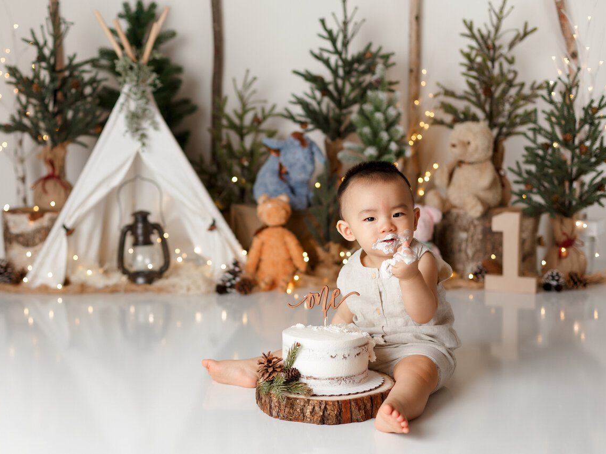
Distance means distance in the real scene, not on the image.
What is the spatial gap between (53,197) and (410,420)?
3.30m

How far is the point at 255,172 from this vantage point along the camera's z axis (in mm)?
4603

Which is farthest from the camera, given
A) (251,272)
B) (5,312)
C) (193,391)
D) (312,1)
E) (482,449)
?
(312,1)

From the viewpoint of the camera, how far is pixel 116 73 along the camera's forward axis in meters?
4.64

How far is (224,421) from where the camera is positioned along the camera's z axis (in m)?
1.82

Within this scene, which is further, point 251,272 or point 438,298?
point 251,272

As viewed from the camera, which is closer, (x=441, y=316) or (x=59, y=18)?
(x=441, y=316)

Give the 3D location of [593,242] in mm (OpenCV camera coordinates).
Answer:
(1885, 98, 4051)

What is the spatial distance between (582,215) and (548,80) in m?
0.95

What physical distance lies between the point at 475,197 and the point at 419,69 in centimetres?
128

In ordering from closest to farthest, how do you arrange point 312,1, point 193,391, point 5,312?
point 193,391 < point 5,312 < point 312,1

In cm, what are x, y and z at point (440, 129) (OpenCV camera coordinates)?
(106, -75, 481)

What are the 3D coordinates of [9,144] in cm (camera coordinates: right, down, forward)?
(-222, -62, 470)

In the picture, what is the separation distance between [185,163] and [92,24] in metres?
1.65

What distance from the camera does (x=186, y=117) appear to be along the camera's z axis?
4980 millimetres

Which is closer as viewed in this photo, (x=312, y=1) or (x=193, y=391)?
(x=193, y=391)

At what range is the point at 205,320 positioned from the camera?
313 cm

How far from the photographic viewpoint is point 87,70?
4.39 meters

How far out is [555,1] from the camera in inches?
174

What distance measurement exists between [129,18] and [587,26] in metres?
3.25

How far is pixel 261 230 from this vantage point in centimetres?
402

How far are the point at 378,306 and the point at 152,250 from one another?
231 cm

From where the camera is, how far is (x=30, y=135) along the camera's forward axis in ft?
13.8
